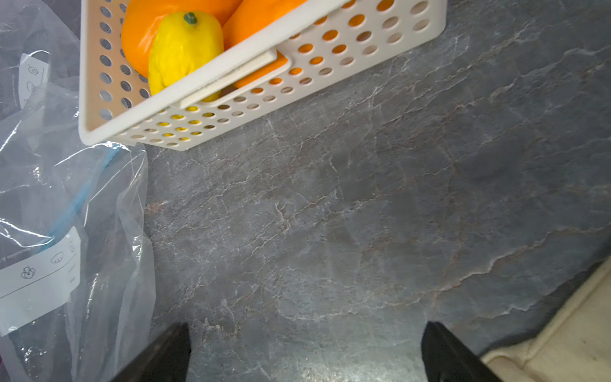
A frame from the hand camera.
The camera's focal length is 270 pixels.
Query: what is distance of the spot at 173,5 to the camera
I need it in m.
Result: Somewhere near 0.188 metres.
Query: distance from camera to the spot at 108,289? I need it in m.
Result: It's roughly 0.294 metres from the lens.
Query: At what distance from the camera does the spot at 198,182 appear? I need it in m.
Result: Close to 0.249 metres.
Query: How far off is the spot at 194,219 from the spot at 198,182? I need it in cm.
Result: approx 3.2 centimetres
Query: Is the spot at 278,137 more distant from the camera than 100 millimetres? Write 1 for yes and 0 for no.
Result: 1
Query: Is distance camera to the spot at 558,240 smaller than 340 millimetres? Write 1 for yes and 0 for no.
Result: 1
